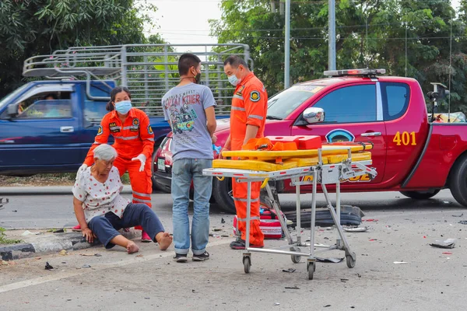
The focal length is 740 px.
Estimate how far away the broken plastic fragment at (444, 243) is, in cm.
747.1
